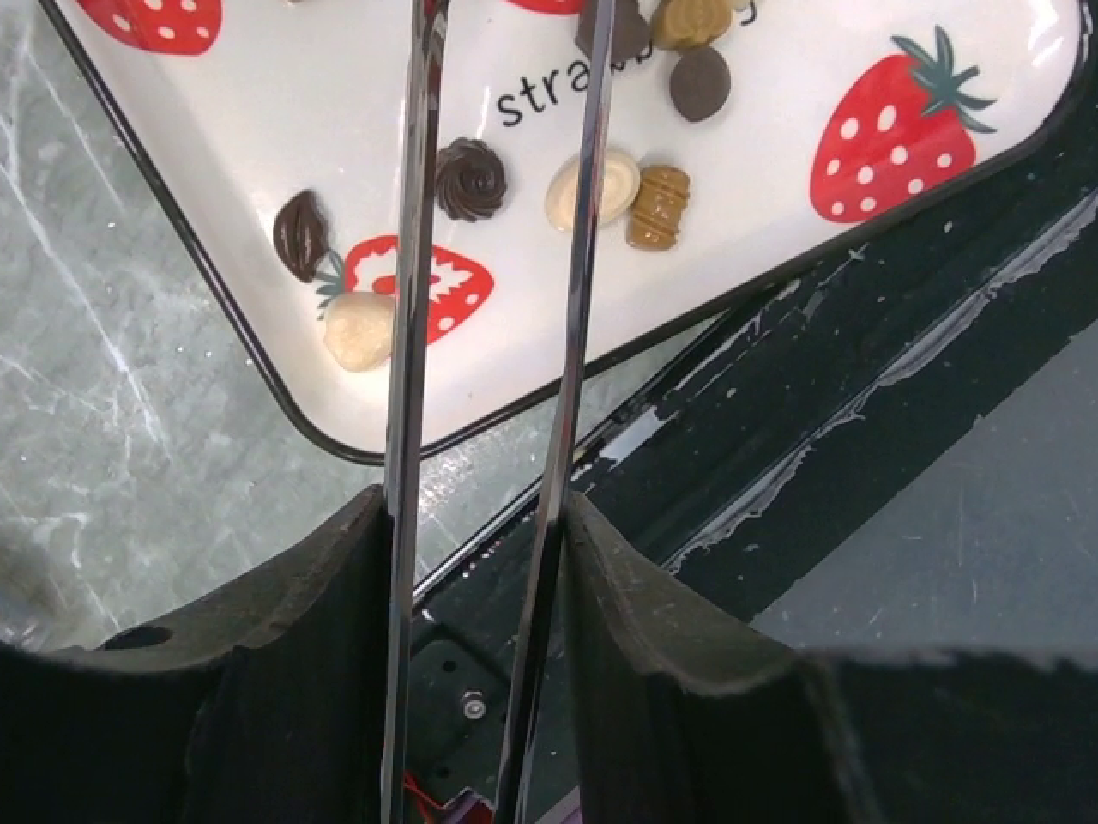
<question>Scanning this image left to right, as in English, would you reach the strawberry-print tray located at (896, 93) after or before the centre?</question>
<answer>After</answer>
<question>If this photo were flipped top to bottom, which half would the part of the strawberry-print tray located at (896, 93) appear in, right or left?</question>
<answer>Right</answer>
